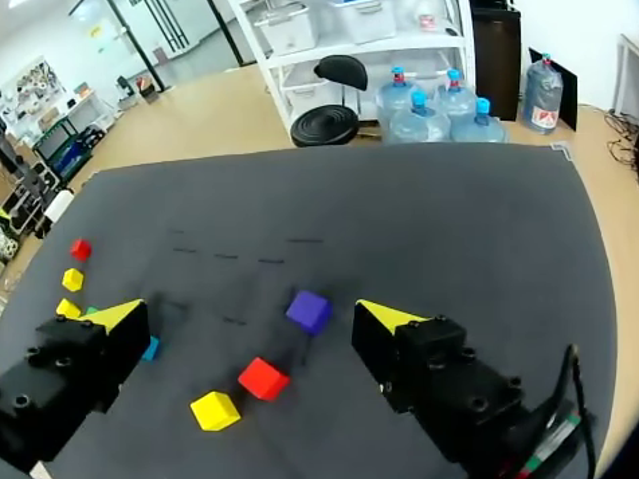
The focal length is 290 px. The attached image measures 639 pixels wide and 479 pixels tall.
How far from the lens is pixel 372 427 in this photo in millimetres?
212

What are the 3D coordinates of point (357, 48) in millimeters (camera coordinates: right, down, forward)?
(235, -908, 1155)

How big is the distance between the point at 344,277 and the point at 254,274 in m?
0.109

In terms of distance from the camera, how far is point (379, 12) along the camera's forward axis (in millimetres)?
983

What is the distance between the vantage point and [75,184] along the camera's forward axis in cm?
250.1

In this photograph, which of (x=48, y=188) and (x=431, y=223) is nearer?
(x=431, y=223)

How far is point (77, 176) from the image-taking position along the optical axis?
2645mm

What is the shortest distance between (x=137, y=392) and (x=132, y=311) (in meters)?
0.281

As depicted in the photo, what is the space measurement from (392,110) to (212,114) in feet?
6.454

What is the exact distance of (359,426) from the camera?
21.5cm

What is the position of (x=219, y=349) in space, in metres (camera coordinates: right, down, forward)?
(-0.104, 0.125, 0.284)

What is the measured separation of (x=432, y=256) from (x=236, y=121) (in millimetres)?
2294

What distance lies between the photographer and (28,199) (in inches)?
77.29

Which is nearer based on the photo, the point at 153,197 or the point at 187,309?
the point at 187,309

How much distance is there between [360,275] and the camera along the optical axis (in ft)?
1.004

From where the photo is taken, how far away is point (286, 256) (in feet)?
1.120

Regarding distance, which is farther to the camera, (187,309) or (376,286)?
(187,309)

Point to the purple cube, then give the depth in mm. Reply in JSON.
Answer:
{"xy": [308, 310], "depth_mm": 262}
